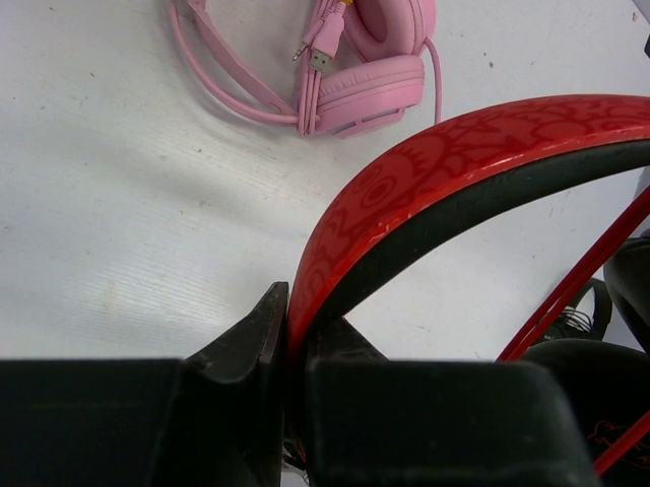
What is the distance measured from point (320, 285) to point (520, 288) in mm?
557

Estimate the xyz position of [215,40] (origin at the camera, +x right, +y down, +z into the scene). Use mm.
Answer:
(-75, -153, 292)

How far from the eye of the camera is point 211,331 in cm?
37.5

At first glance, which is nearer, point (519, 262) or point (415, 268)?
point (415, 268)

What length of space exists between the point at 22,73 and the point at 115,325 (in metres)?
0.203

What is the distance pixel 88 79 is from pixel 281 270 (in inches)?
8.92

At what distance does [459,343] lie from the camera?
0.525 m

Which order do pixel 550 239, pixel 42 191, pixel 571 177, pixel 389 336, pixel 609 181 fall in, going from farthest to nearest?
1. pixel 609 181
2. pixel 550 239
3. pixel 389 336
4. pixel 42 191
5. pixel 571 177

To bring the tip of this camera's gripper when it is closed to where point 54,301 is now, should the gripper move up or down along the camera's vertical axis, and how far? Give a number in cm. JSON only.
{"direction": "down", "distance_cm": 2.7}

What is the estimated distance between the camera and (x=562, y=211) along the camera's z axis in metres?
0.576

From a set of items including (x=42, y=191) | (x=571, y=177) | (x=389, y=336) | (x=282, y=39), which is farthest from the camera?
(x=389, y=336)

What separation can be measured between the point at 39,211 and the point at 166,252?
98 millimetres

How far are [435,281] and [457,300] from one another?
0.050 metres

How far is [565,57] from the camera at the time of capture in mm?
527

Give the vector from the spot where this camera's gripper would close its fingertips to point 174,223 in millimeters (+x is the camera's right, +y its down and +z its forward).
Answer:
(-119, -37, 196)

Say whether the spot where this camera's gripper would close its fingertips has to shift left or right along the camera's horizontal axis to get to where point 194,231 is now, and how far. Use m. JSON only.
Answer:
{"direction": "left", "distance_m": 0.104}

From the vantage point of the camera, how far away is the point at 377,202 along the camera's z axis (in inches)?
3.41

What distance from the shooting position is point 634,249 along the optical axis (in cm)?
13.1

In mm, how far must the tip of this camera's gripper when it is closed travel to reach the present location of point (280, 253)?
246

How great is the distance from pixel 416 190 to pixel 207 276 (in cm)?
31.2

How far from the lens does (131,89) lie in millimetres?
314

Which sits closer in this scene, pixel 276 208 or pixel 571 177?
pixel 571 177

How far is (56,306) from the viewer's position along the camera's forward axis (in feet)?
1.036

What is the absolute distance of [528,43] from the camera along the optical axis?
49.4 centimetres

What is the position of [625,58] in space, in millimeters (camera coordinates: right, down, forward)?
(456, -280, 585)

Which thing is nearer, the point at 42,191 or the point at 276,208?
the point at 42,191

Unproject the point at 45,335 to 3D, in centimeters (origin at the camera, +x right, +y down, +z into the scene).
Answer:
(-21.8, 7.0, 31.5)
